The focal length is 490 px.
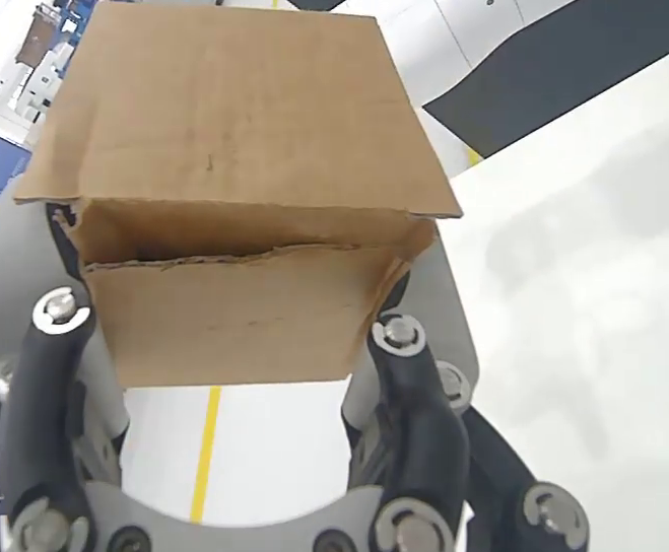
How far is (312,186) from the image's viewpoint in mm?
97

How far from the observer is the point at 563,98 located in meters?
1.387

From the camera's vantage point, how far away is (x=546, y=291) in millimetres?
648

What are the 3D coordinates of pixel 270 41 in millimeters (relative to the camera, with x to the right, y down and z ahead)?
(-16, -63, 124)

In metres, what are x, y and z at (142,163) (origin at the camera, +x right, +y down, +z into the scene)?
(-0.038, -0.022, 0.091)

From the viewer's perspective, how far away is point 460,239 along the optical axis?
2.533 ft

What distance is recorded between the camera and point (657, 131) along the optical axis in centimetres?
61.3

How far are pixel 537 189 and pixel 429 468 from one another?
696mm

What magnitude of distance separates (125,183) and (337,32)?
0.078 m

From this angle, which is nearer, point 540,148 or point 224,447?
point 540,148

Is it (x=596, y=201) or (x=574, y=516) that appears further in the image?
(x=596, y=201)

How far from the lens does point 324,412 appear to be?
1.800 m

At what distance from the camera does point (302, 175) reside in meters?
0.098

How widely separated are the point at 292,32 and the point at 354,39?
1.7 centimetres

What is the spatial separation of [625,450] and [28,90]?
5.038 m

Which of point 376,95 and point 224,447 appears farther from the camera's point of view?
point 224,447

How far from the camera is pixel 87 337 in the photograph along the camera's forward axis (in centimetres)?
8.0

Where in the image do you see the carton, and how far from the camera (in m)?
(229,129), 0.102 m
